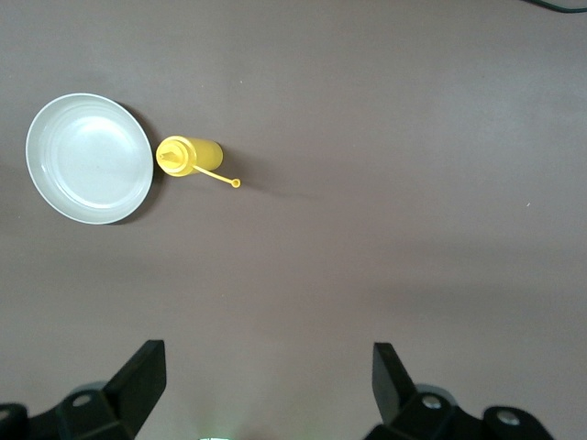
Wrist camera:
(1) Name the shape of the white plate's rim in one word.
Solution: Round
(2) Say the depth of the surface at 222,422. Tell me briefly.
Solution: Around 0.655 m.
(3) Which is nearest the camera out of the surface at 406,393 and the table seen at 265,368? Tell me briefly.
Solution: Pretty sure it's the surface at 406,393.
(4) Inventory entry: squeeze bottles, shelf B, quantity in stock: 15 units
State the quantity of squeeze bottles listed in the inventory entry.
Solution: The entry lists 15 units of squeeze bottles.
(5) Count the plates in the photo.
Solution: There is one plate.
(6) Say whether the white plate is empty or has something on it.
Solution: Empty
